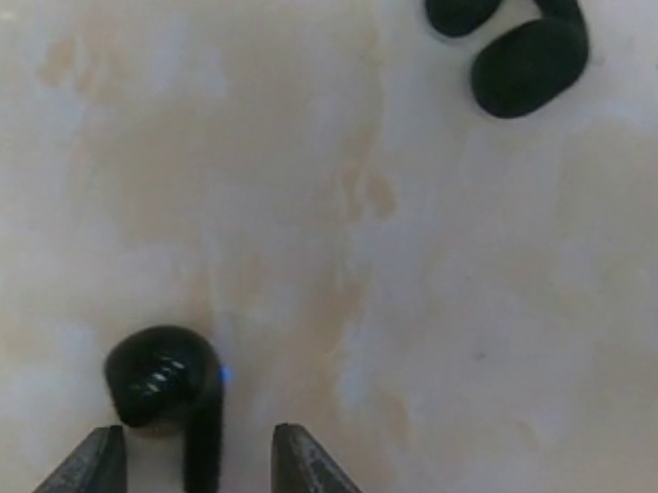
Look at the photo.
Input: Distance of the spot at column 98, row 278 from the lens? Round it.
Output: approx. 14 cm
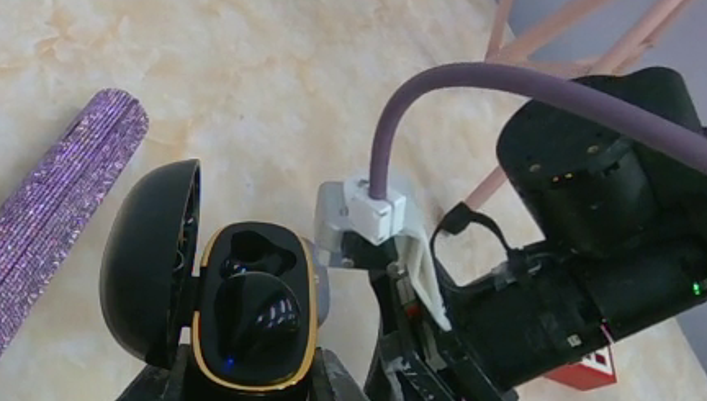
Input: Distance of the spot at column 63, row 395 from the lens? Round it.
Output: approx. 33 cm
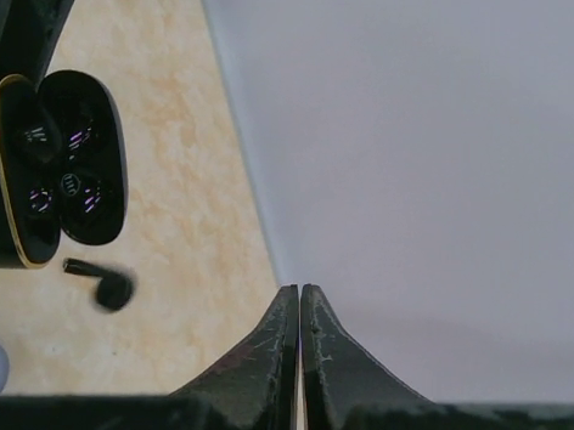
Input: Distance of the spot at column 118, row 64 from the lens? Round it.
Output: approx. 50 cm
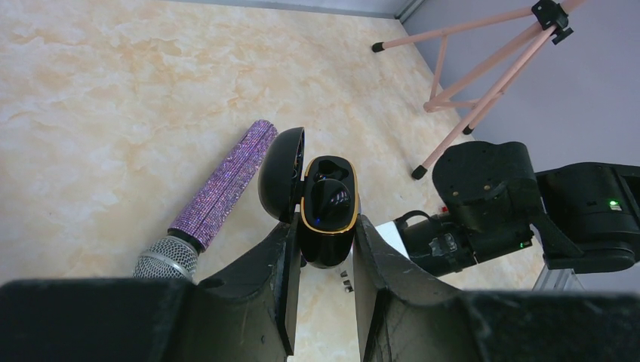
Input: Distance of the spot at column 63, row 113 from the lens? Round it.
Output: approx. 32 cm
